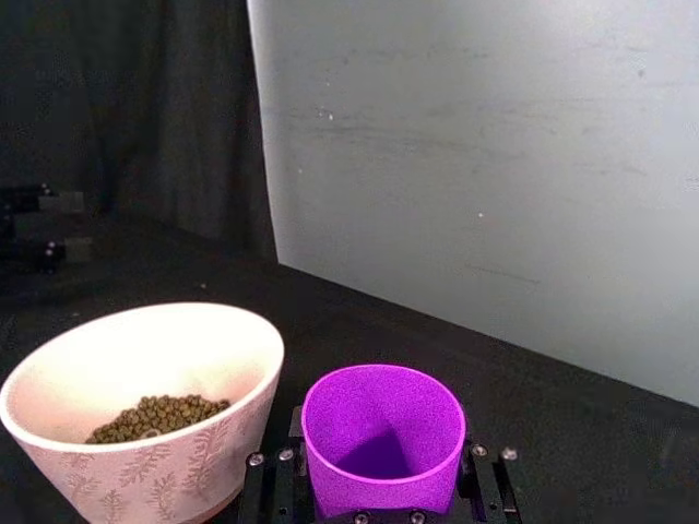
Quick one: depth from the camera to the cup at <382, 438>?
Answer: 6.6 inches.
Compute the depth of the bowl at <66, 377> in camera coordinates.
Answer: 9.4 inches.
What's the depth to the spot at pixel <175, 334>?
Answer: 11.2 inches.
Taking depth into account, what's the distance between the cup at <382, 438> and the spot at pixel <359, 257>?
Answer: 28.8 inches.
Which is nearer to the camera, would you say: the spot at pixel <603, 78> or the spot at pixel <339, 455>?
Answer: The spot at pixel <339, 455>.
